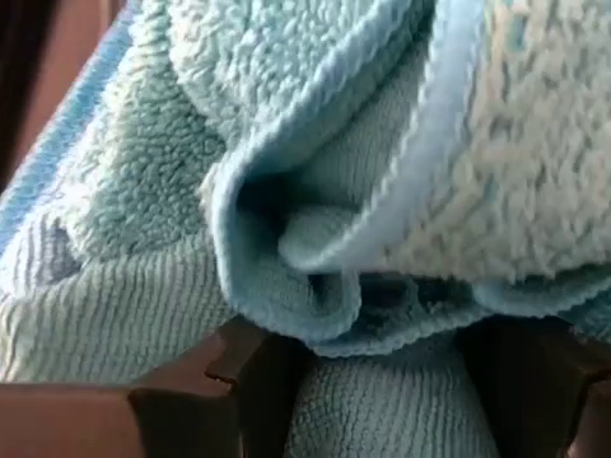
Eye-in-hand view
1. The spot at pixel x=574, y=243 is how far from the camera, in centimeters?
~5.9 cm.
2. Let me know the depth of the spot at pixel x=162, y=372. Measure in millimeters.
~64 mm.
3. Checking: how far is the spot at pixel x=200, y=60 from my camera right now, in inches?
~3.0 in.
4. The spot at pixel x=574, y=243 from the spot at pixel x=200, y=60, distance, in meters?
~0.070 m.
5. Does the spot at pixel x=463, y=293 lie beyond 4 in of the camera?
Nope.
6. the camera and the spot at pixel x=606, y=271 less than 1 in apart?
Nope.
